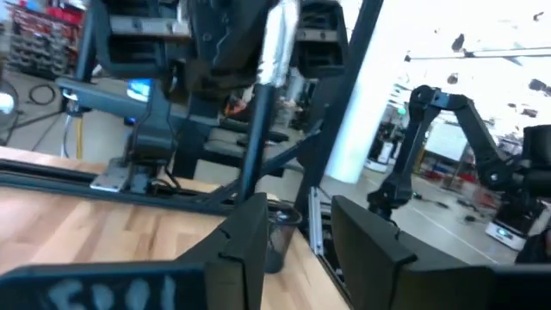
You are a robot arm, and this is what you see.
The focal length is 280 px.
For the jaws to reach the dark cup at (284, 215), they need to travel 1 millimeter to the left, 190 millimeters down and 301 millimeters forward.
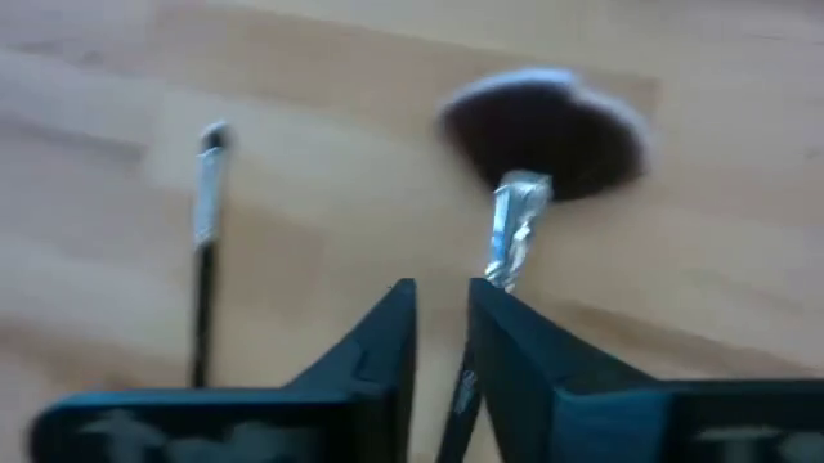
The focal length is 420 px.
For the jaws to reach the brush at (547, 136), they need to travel 43 millimeters to the right, 32 millimeters up and 68 millimeters forward.
